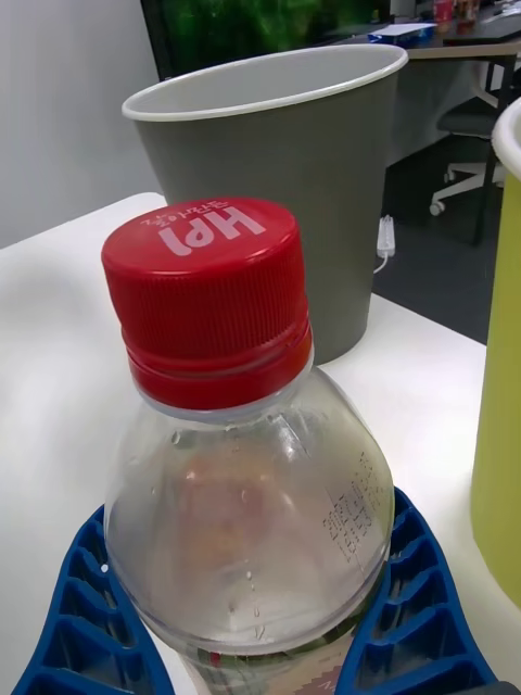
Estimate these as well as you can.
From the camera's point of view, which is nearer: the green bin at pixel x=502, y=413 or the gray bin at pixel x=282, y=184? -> The green bin.
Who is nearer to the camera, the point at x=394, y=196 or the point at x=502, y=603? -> The point at x=502, y=603.
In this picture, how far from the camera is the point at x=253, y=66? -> Approx. 39.3 cm.
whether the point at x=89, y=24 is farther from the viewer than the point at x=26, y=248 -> Yes.
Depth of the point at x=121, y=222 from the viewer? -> Approx. 76.0 cm.
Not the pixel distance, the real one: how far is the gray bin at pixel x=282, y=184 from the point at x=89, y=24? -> Approx. 156.4 cm.
